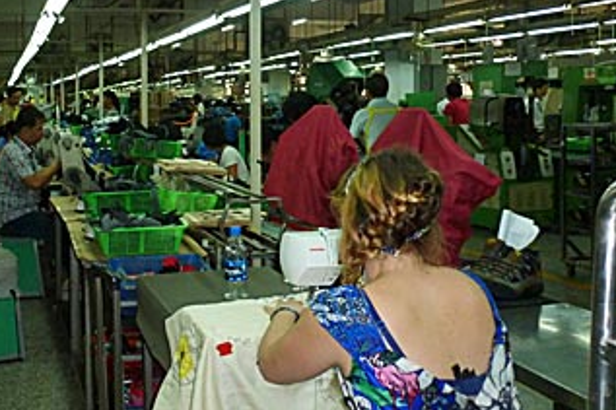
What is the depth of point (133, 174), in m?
7.713
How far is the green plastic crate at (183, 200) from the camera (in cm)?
535.9
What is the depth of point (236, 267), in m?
3.477
